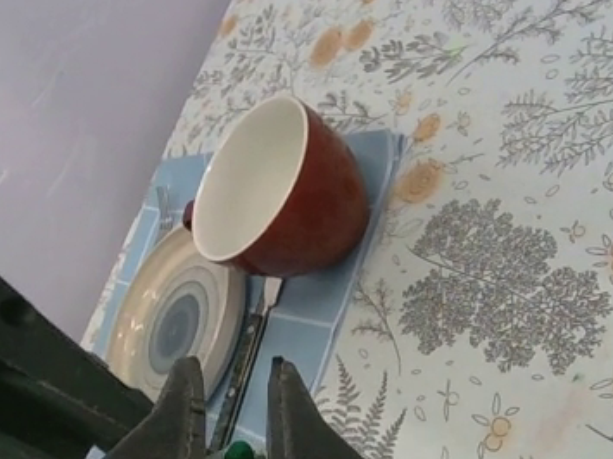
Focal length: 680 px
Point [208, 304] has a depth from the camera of 531 mm.
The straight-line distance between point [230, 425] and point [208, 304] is 109 mm.
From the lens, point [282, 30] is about 659 mm away.
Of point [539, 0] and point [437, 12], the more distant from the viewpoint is point [437, 12].
